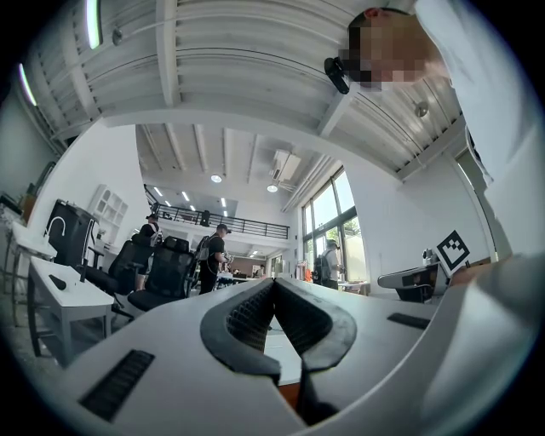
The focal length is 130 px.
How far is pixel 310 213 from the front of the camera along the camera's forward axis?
6.319 m

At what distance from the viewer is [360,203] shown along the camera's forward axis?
119.64 inches

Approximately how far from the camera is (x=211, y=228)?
6.349 meters

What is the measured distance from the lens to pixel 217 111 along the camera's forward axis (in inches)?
45.46

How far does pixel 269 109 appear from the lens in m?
1.321

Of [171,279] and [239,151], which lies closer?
[171,279]

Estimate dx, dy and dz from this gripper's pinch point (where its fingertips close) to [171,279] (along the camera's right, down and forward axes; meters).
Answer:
(-1.215, 0.724, 1.118)

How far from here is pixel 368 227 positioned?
2.688 meters

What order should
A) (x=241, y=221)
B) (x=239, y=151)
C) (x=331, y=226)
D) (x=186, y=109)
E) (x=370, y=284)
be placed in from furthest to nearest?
1. (x=241, y=221)
2. (x=239, y=151)
3. (x=331, y=226)
4. (x=370, y=284)
5. (x=186, y=109)

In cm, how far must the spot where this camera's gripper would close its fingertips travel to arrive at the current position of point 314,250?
572.8

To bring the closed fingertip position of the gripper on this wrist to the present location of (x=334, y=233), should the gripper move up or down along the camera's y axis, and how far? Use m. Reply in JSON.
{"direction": "down", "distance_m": 0.601}

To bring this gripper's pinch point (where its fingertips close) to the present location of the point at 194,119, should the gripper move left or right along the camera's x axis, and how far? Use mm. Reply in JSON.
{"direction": "left", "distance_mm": 945}

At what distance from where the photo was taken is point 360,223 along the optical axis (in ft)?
9.694

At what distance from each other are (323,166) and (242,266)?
23.453ft

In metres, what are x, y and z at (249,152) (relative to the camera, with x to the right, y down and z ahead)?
(-1.108, -3.194, 6.031)

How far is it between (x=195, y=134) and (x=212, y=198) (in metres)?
3.920

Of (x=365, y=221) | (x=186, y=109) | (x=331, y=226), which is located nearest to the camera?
(x=186, y=109)

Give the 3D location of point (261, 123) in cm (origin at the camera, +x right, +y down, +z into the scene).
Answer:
(-11.7, -108.0, 130.7)

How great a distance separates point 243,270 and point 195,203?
5472 millimetres

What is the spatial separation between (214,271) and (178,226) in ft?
18.252

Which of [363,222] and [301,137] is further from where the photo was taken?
[363,222]

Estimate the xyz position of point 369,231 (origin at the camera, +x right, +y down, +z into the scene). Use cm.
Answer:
(238.3, 37.2, 265.5)

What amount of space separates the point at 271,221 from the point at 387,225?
597.8cm

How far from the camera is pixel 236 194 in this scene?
7.594 m

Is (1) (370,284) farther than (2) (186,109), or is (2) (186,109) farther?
(1) (370,284)

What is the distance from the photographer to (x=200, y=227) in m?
6.204

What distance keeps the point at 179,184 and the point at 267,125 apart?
7721mm
